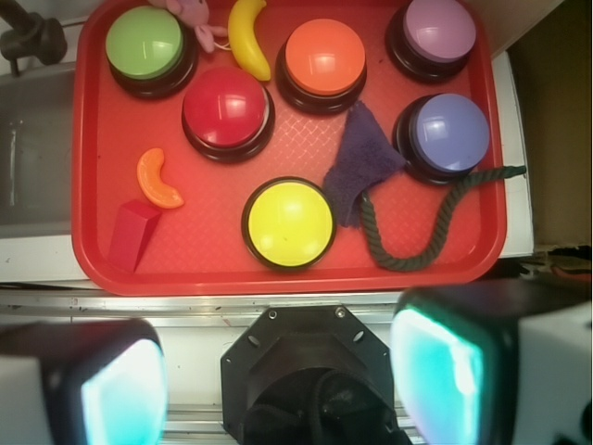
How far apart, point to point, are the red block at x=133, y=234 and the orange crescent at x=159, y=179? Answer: Roughly 6 centimeters.
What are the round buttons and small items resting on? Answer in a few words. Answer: A red plastic tray
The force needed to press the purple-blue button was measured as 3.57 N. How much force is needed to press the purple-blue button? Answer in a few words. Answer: 3.57 N
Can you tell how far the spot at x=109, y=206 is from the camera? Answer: 29 centimeters from the camera.
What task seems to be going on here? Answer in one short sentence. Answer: A gripper seems to be getting ready to pick up or press one of the items below it.
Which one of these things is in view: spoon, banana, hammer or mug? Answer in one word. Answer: Banana
